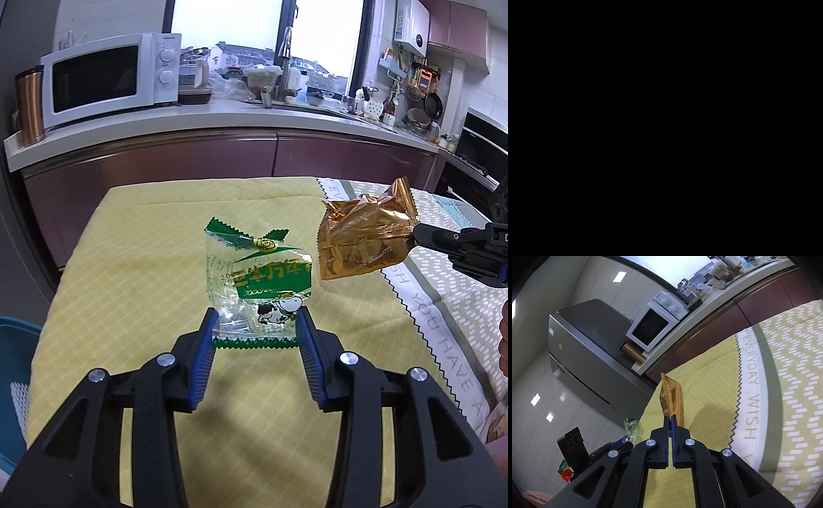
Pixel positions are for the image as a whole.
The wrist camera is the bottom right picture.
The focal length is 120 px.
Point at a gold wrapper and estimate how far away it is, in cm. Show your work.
Location: (672, 395)
Endpoints: (659, 400), (683, 399)
Size in the image = √((683 - 659)² + (400 - 399)²) = 24 px
Physical size ≈ 2.8 cm
Depth = focal length × physical size / size in the image = 120 × 2.8 / 24 = 14.0 cm
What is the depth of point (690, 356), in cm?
64.7
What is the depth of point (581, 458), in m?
0.167
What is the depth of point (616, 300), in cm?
90.4
